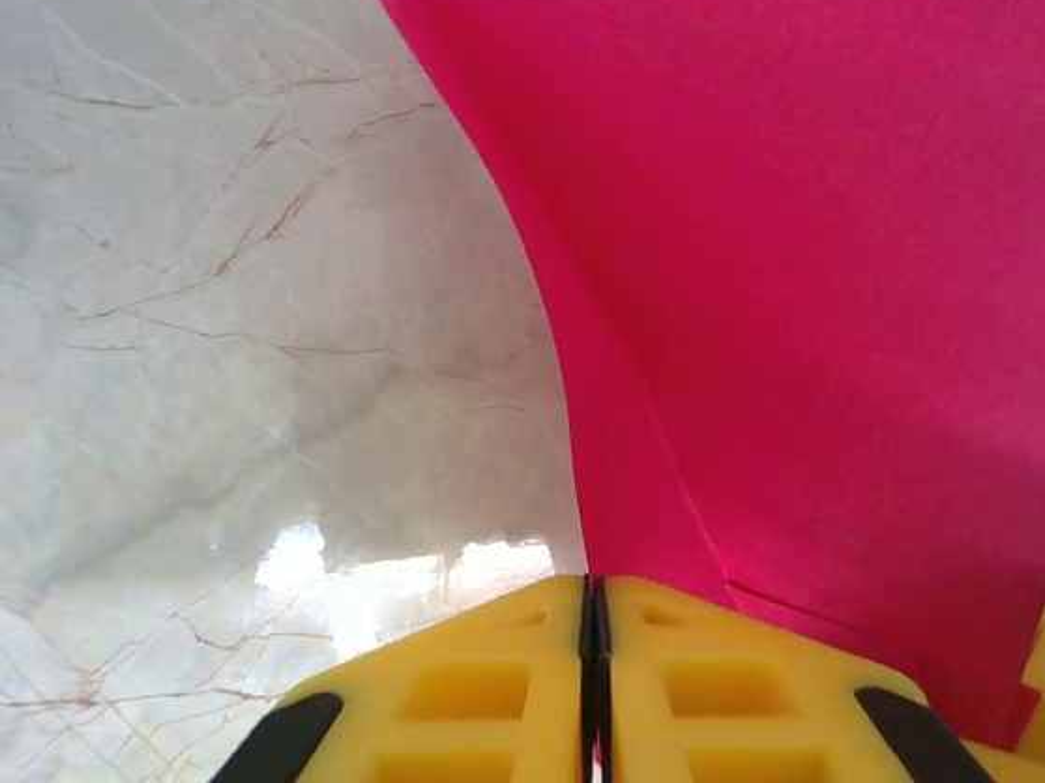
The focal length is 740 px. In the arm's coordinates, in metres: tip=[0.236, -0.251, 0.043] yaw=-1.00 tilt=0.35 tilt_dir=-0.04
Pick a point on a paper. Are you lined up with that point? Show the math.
Paper: at (843, 188)
Where the gripper would land: (559, 526)
Gap right in the image ≈ 0.043 m
Gap up in the image ≈ 0.053 m
Image right, in the arm's axes = (cos(yaw), sin(yaw)) = (cos(-1.00), sin(-1.00)) = (0.540, -0.841)
Image up, in the arm's axes = (-sin(yaw), cos(yaw)) = (0.841, 0.540)
Move = gap right * image right + gap up * image up = 0.043 * (0.540, -0.841) + 0.053 * (0.841, 0.540) = (0.068, -0.008) m
New position = tip + move = (0.236, -0.251) + (0.068, -0.008) = (0.304, -0.259) m
Length of the move = sqrt(0.068^2 + (-0.008)^2) = 0.068 m
Lined up (within 0.02 m)? 0.068 >= 0.02, so no
